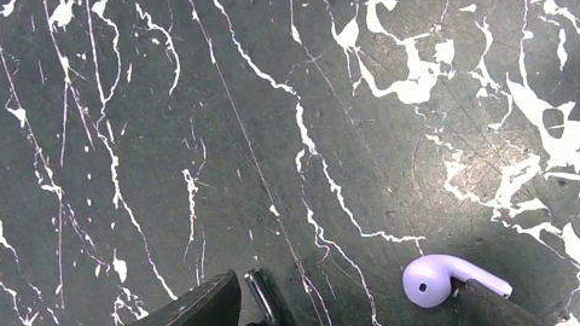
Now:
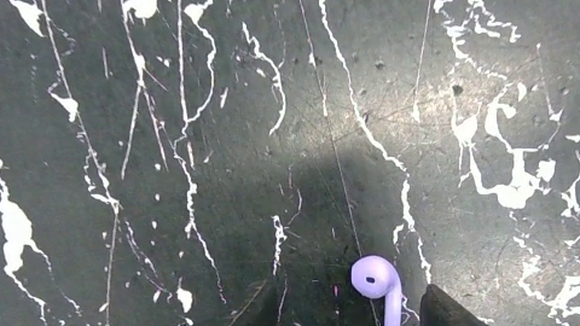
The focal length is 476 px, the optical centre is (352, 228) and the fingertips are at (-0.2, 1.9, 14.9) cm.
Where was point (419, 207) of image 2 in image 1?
[317, 127]
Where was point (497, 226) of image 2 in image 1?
[404, 127]
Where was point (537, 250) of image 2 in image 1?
[457, 144]
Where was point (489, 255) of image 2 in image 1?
[403, 161]
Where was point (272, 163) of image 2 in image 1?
[175, 120]
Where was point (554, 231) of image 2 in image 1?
[472, 117]
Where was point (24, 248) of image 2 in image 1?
out of view
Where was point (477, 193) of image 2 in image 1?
[374, 97]
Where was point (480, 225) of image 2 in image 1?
[384, 130]
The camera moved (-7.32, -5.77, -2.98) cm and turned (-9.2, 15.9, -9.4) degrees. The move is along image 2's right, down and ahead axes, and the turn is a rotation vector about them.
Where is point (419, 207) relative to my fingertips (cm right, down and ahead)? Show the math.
Match in image 1: (317, 127)
Lens distortion: small
With the camera's turn undone = (317, 127) rotated by (9.2, -15.9, 9.4) degrees = (199, 18)
Disparity in x = 199 - 419 = -220 px
Pixels from centre = 199 - 352 = -153 px
Depth = (focal length * move right - pixels from centre * move ahead) / disparity = (476 * (-7.32) - (-153) * (-2.98)) / (-220) = (-3484.32 - 455.94) / (-220) = -3940.26 / (-220) = 17.9 cm
Right of the camera = (x - centre x) * depth / focal length = (419 - 352) * 17.9 / 476 = 2.5 cm
Down from the camera = (y - centre y) * depth / focal length = (207 - 228) * 17.9 / 476 = -0.8 cm
Offset = (right, down, depth) - fingertips = (2.5, -0.8, 17.9) - (-0.2, 1.9, 14.9) = (2.7, -2.7, 3.0) cm
Between the fingers? no
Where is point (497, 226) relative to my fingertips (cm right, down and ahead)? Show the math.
Match in image 1: (404, 127)
Lens distortion: small
With the camera's turn undone = (404, 127) rotated by (9.2, -15.9, 9.4) degrees = (294, 42)
Disparity in x = 294 - 497 = -203 px
Pixels from centre = 294 - 352 = -58 px
Depth = (focal length * move right - pixels from centre * move ahead) / disparity = (476 * (-7.32) - (-58) * (-2.98)) / (-203) = (-3484.32 - 172.84) / (-203) = -3657.16 / (-203) = 18.0 cm
Right of the camera = (x - centre x) * depth / focal length = (497 - 352) * 18.0 / 476 = 5.5 cm
Down from the camera = (y - centre y) * depth / focal length = (226 - 228) * 18.0 / 476 = -0.1 cm
Offset = (right, down, depth) - fingertips = (5.5, -0.1, 18.0) - (-0.2, 1.9, 14.9) = (5.7, -2.0, 3.1) cm
Between the fingers? no
